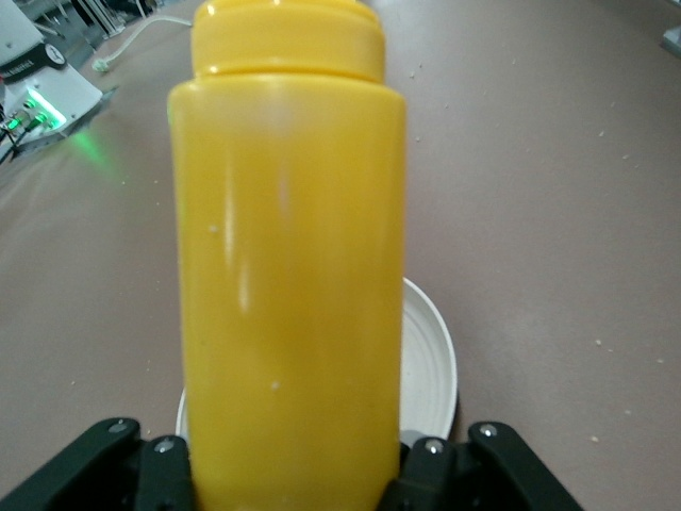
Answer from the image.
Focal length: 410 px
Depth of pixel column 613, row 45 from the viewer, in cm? 42.6 cm.
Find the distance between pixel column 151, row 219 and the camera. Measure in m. 0.526 m.
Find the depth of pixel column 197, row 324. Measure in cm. 7.4 cm.
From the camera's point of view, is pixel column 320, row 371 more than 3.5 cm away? Yes.
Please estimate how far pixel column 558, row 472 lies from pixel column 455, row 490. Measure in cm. 15.9 cm.
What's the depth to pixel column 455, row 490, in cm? 9.5 cm.
